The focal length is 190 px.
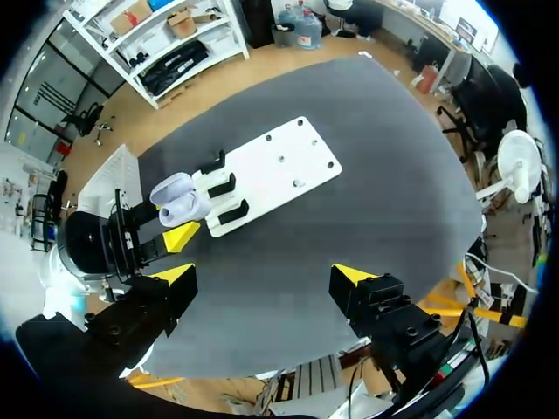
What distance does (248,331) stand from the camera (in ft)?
1.035

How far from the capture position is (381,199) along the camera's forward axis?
1.077 ft

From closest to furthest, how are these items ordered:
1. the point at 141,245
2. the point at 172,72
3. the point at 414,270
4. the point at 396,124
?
1. the point at 141,245
2. the point at 414,270
3. the point at 396,124
4. the point at 172,72

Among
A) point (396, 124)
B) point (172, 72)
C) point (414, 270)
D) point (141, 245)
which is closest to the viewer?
point (141, 245)

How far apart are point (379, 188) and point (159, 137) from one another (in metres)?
1.803

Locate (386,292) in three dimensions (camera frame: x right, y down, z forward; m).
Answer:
(0.050, 0.039, 0.061)

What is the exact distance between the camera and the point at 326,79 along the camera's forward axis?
1.362 feet

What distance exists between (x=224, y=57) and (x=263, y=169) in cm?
182.9

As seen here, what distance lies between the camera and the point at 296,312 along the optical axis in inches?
12.24

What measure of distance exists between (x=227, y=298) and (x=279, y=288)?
0.365ft

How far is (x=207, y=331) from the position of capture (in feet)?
1.068

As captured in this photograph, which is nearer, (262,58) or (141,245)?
(141,245)

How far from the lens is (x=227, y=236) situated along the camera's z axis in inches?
14.43

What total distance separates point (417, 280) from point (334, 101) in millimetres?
464

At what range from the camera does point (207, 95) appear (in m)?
1.466

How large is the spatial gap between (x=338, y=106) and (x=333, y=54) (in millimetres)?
1712

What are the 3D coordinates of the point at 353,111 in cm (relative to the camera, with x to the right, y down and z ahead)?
(20.6, -22.7, 38.0)

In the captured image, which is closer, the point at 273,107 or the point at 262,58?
the point at 273,107

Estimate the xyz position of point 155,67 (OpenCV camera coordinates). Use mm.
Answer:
(-1200, -1428, 1260)

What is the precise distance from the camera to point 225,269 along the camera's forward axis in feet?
1.156

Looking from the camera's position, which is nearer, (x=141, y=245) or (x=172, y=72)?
(x=141, y=245)

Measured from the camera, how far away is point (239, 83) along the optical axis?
4.701 feet

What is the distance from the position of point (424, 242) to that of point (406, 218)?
7.5cm
